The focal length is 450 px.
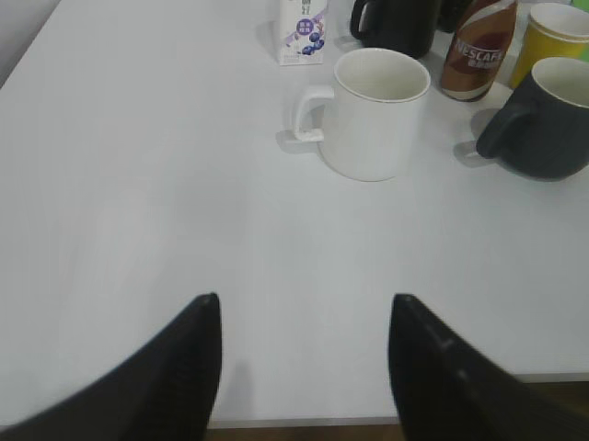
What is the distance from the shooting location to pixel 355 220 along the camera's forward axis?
1.242 ft

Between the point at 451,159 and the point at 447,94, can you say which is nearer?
the point at 451,159

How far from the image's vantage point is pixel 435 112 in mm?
492

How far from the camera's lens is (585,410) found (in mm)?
287

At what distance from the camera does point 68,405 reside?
70 millimetres

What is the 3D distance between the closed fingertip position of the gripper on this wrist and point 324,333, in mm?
197

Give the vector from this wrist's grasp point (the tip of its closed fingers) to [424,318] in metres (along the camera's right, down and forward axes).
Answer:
(0.026, -0.010, -0.019)

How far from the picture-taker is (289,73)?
0.53 meters

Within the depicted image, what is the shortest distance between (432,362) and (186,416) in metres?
0.05

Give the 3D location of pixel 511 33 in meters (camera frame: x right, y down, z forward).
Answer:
(0.218, -0.173, 0.461)

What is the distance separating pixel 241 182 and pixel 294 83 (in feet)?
0.55

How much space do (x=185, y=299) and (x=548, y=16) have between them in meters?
0.48

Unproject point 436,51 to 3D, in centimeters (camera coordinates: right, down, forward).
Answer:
(18.2, -19.6, 58.4)

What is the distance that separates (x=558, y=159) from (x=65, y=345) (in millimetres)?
412

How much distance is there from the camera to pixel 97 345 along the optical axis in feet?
0.97

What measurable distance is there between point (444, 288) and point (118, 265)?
0.796 feet

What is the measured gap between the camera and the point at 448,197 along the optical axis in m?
0.40

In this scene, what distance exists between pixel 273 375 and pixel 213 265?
9.4 centimetres

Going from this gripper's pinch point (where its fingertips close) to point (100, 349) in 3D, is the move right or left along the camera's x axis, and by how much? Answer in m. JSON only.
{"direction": "left", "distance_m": 0.128}

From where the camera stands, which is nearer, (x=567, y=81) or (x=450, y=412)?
(x=450, y=412)

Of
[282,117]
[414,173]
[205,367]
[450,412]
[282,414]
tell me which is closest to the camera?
[450,412]

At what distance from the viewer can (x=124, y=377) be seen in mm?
79

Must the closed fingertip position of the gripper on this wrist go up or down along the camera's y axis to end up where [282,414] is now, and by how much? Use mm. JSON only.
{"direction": "down", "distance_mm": 90}

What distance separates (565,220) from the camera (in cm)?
39.0

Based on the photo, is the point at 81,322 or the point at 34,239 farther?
the point at 34,239

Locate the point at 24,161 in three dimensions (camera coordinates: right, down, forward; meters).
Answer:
(-0.240, -0.039, 0.406)

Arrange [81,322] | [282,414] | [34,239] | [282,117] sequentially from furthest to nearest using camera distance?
[282,117] → [34,239] → [81,322] → [282,414]
